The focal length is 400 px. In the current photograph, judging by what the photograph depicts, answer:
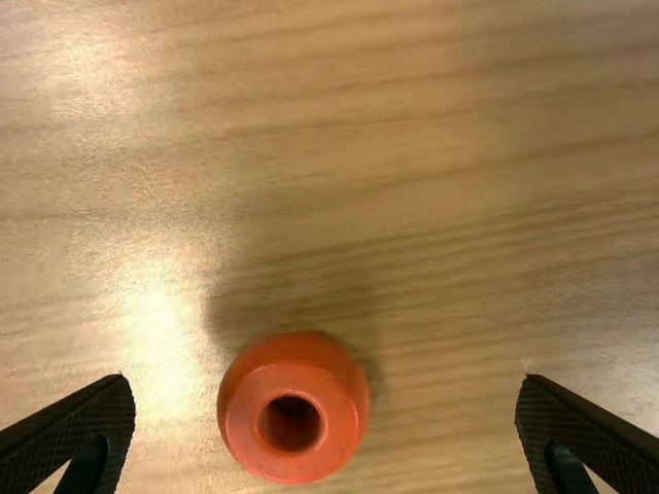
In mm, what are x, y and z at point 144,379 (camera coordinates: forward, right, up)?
(126, -56, -41)

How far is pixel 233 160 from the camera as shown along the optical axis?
0.115 meters

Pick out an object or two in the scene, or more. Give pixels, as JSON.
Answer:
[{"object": "orange ring", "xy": [292, 409]}]

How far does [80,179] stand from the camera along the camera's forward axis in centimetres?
11.6

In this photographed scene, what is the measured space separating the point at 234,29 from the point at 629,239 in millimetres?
129

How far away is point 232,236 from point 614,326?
0.120 m

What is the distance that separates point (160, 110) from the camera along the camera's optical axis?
4.44 inches

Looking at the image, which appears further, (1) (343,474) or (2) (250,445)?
(1) (343,474)

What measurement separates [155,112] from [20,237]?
0.057m

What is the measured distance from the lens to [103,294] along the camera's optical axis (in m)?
0.122

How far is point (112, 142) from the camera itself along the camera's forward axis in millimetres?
114

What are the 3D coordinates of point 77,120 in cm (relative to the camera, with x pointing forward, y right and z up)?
(11.3, -7.0, 3.7)

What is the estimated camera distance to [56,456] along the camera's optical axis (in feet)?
0.227

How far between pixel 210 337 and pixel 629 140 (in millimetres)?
136

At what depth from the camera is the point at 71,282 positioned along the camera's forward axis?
0.397 ft

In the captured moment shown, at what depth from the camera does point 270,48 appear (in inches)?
4.32
